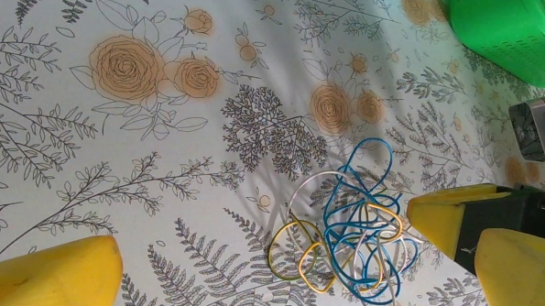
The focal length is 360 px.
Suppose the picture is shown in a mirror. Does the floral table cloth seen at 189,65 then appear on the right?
yes
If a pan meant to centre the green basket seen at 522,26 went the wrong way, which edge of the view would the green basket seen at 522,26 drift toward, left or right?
right
